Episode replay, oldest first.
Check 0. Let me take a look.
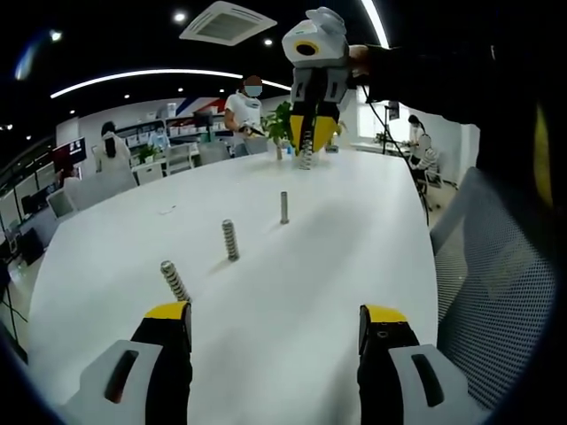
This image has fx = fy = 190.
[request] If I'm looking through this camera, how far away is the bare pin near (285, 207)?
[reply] Roughly 336 millimetres.
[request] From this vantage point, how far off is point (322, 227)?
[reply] The depth is 326 millimetres.
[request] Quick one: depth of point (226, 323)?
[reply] It's about 160 millimetres away.
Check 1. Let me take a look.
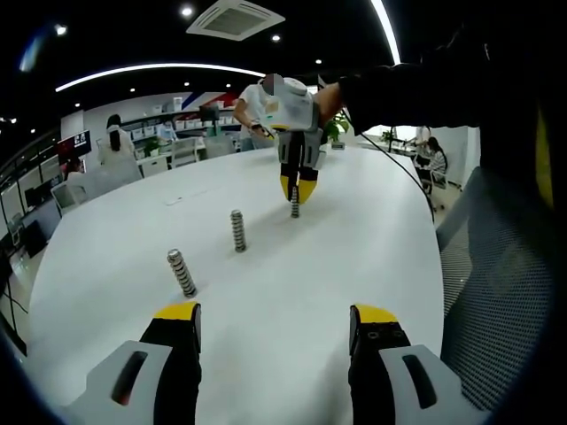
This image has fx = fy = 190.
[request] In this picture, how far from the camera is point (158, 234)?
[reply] Approximately 298 millimetres.
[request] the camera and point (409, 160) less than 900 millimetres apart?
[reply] No
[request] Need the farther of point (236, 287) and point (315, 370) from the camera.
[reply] The more distant is point (236, 287).
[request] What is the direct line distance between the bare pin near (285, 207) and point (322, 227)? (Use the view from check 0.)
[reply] I'd say 76 millimetres.
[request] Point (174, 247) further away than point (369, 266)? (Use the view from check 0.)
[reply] Yes
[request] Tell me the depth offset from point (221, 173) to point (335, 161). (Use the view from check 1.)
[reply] by 197 millimetres
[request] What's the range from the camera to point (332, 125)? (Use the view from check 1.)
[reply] The camera is 778 millimetres from point (332, 125).
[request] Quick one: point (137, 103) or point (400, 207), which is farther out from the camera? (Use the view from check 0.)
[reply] My answer is point (137, 103).
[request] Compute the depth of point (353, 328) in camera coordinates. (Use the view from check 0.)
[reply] Maybe 147 millimetres.
